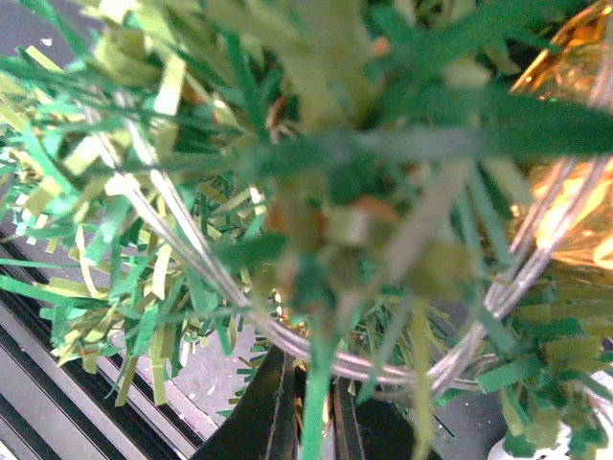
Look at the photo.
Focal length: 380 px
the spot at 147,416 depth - 25 cm
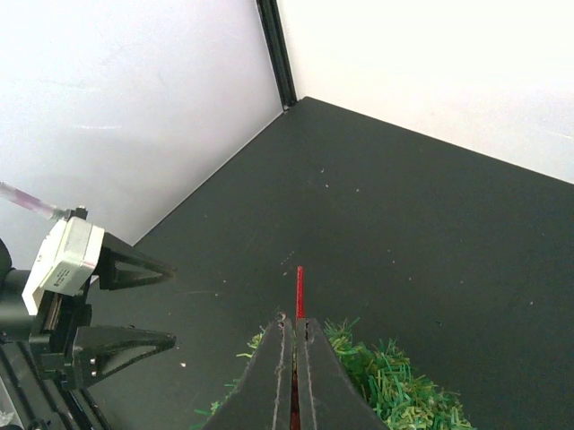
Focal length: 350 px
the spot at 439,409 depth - 23 cm
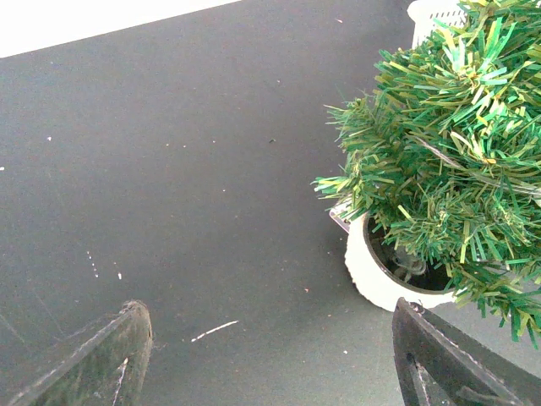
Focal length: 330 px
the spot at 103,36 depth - 50 cm
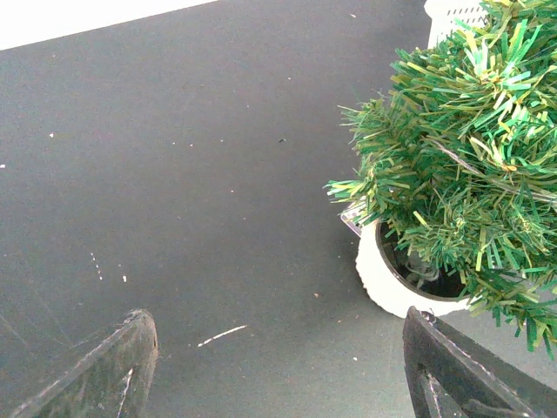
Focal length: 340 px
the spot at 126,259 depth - 32 cm
